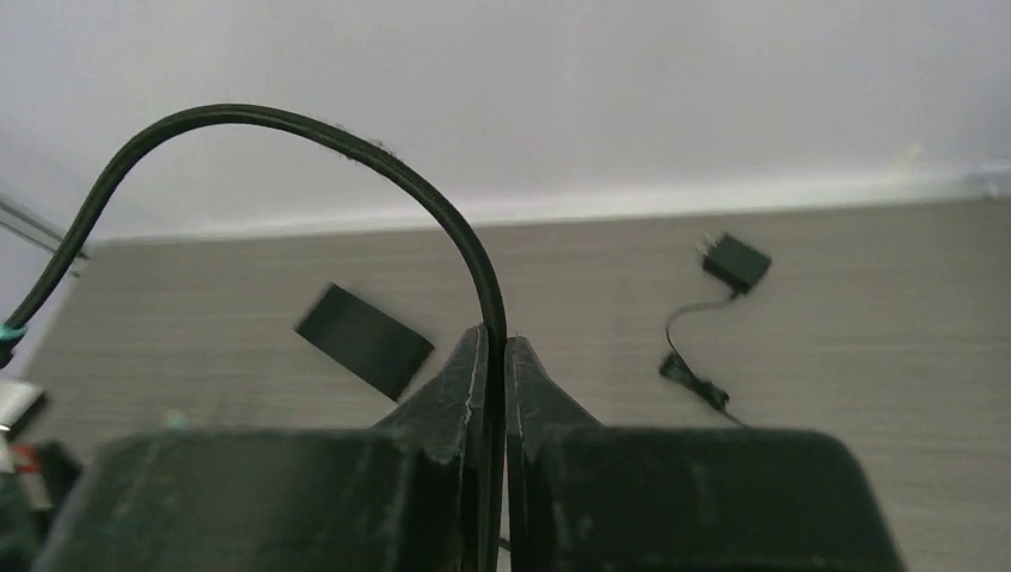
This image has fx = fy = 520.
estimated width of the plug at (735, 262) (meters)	0.053
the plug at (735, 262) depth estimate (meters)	0.468
